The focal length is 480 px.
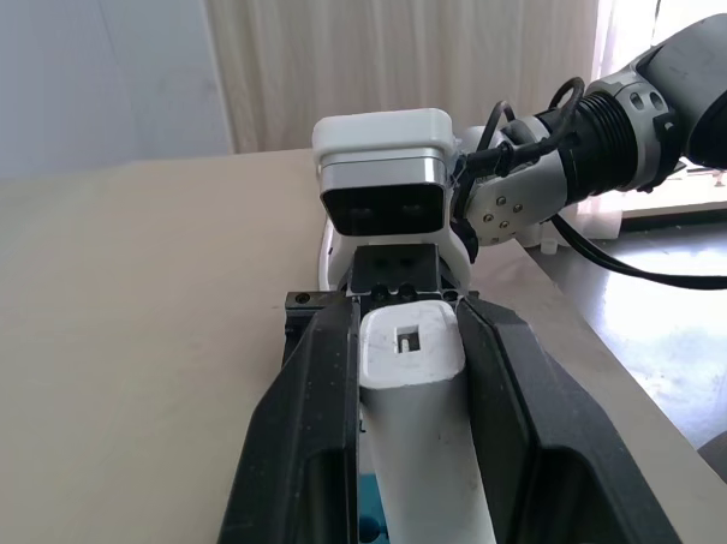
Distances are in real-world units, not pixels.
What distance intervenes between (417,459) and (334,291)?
12.5 cm

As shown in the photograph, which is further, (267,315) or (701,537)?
(267,315)

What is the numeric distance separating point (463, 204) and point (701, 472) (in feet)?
0.493

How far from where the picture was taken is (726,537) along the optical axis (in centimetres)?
14.6

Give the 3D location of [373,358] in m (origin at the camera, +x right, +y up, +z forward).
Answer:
(0.002, -0.017, 0.090)

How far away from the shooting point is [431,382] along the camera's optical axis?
83mm

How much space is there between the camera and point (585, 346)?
0.237m

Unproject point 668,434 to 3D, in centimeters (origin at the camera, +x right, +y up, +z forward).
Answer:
(12.1, -6.4, 18.4)

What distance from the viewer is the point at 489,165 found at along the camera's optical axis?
0.572ft

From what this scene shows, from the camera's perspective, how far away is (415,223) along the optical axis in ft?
0.573

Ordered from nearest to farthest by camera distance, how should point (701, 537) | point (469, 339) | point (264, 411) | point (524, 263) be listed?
point (264, 411) < point (469, 339) < point (701, 537) < point (524, 263)

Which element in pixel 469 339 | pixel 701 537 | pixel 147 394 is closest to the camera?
pixel 469 339

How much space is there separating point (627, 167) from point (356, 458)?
0.838 feet

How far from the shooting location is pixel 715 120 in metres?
0.236

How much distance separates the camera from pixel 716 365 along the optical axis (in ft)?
4.175

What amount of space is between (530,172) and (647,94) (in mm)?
73

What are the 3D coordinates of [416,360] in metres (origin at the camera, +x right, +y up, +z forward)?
(0.010, -0.017, 0.088)

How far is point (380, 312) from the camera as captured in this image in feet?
0.339

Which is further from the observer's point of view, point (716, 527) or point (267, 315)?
point (267, 315)

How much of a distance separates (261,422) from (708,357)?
1.593 metres

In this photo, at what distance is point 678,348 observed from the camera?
52.92 inches

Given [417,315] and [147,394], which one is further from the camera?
[147,394]

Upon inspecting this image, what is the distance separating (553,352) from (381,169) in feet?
0.473
